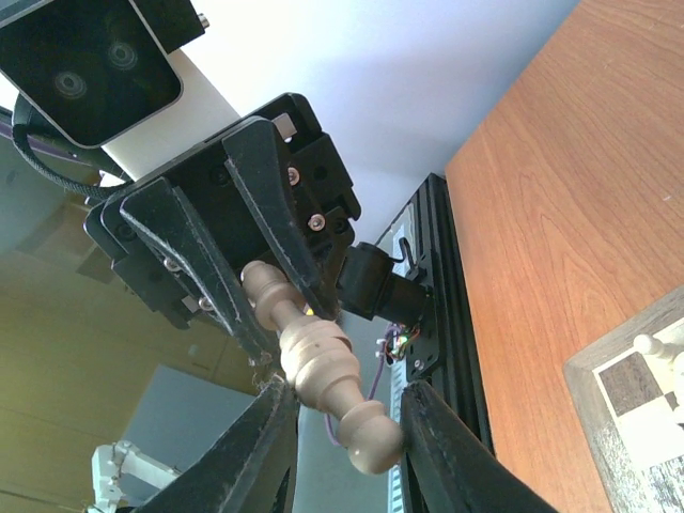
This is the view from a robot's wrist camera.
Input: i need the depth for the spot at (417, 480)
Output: Somewhere near 78 mm.
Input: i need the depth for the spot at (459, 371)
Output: Somewhere near 447 mm.
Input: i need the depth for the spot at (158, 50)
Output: Somewhere near 133 mm.
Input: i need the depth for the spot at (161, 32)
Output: Somewhere near 133 mm.
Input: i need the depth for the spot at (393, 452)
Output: Somewhere near 78 mm.
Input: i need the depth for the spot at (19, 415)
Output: Somewhere near 2268 mm.
